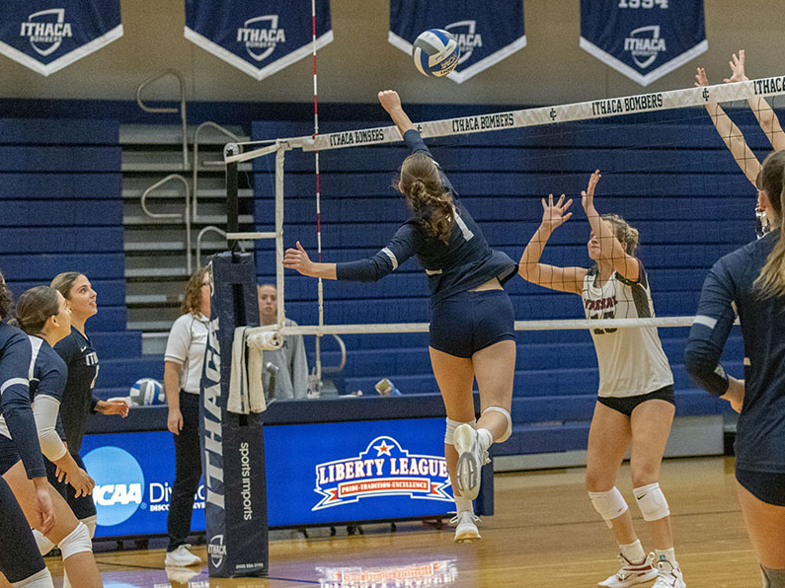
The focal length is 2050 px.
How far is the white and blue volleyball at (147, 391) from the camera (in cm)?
1469.5
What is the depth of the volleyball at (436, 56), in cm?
1104.7
